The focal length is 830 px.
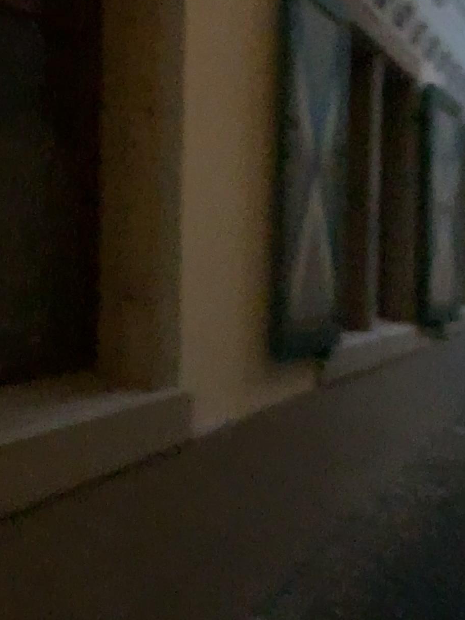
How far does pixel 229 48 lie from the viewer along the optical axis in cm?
274

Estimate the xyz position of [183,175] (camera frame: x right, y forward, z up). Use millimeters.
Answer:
(-150, 2501, 410)

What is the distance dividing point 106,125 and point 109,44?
237 millimetres

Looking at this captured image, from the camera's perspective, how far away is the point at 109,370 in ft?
7.98

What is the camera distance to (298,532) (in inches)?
134

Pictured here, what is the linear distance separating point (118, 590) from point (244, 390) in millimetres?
936

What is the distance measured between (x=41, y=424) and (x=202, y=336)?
32.7 inches

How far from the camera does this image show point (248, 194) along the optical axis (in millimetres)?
2929

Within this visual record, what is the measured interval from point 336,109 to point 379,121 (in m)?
1.01

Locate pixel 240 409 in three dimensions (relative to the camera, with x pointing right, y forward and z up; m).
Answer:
(0.03, 2.95, -0.35)

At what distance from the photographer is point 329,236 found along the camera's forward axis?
356 centimetres

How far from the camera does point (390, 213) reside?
188 inches

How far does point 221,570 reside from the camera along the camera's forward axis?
9.15 feet

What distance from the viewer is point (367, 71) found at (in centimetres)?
428

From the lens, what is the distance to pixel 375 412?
439 centimetres

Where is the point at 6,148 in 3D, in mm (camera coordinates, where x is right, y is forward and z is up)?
(-599, 2177, 428)

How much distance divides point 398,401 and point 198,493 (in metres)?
2.41

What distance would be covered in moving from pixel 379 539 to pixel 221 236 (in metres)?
1.77
